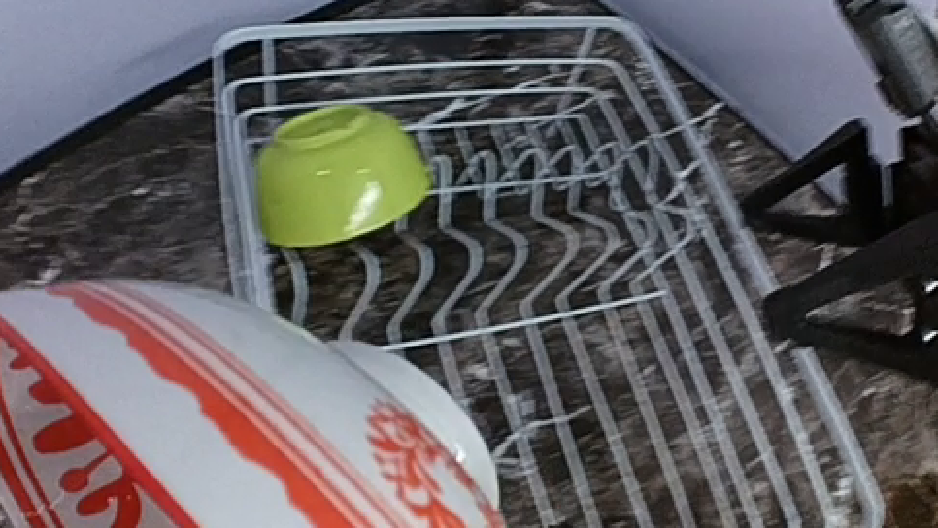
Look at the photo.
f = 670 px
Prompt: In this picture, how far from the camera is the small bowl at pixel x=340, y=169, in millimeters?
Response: 361mm

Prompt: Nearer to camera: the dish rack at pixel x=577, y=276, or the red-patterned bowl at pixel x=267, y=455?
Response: the red-patterned bowl

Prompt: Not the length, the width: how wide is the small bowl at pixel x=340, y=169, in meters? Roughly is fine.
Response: 0.10m

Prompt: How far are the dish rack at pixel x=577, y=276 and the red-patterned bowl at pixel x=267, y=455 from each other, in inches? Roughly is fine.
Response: 17in

